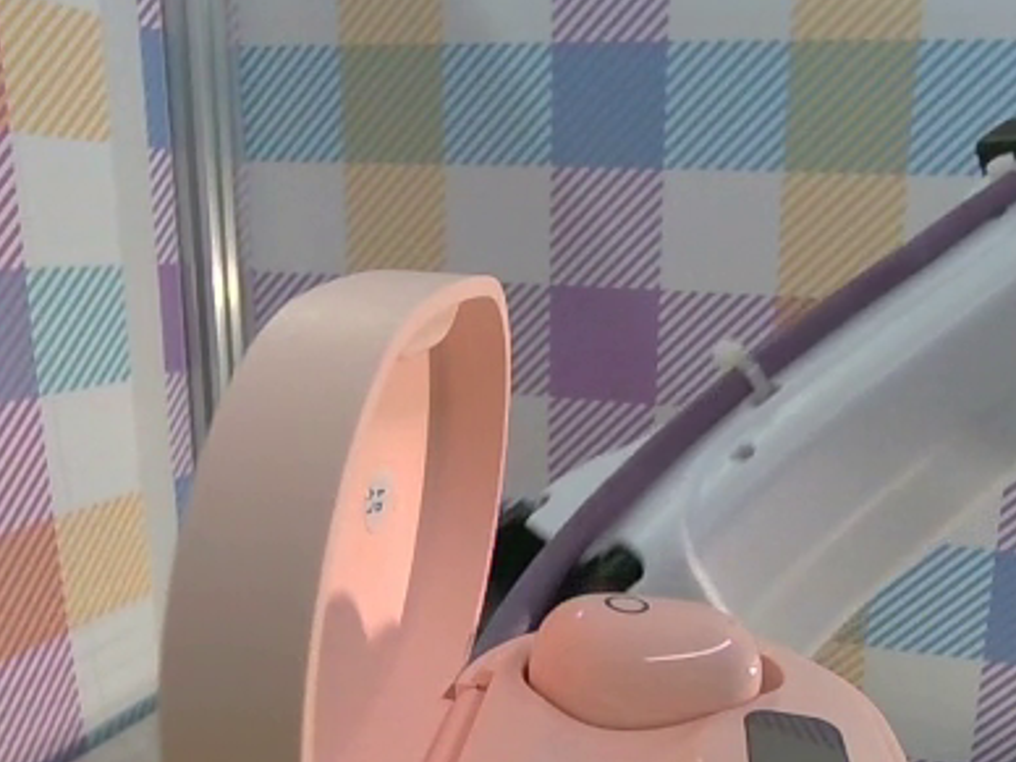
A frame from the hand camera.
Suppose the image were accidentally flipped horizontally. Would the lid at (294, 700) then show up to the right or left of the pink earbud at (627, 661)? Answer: Right
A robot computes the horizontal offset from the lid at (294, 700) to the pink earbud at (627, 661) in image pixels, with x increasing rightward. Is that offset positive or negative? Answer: Positive
